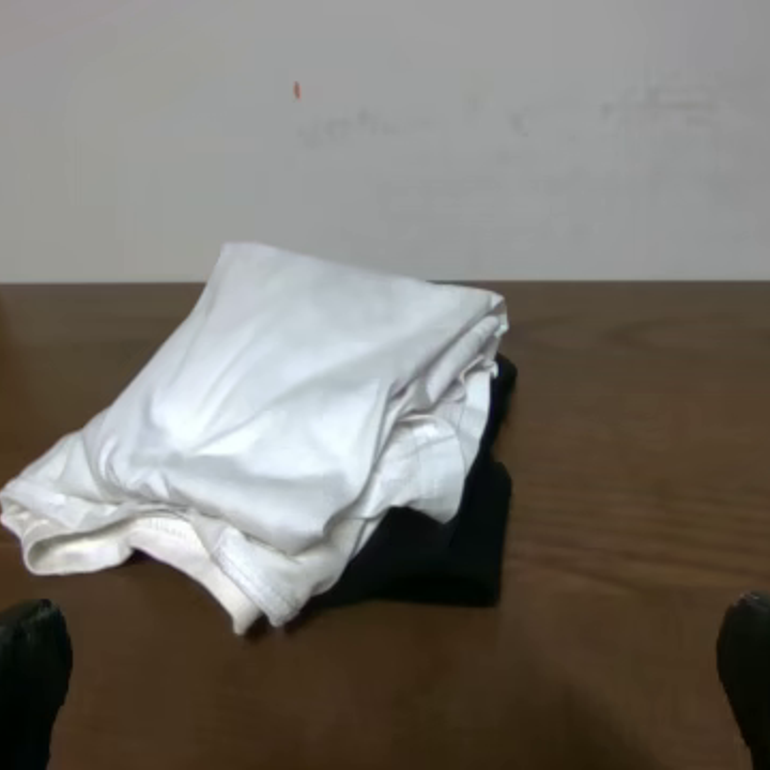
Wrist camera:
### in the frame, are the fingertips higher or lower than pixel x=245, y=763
higher

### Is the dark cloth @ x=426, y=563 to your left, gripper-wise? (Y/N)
N

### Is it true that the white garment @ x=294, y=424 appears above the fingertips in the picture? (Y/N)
Y

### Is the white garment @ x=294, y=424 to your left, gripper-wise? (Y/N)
Y

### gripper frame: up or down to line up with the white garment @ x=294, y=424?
down

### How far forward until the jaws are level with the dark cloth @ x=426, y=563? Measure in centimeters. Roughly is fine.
roughly 16 cm

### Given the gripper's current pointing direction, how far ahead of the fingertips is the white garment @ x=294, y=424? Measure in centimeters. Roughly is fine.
roughly 19 cm

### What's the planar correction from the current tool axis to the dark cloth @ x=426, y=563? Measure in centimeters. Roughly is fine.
right 1 cm, down 13 cm

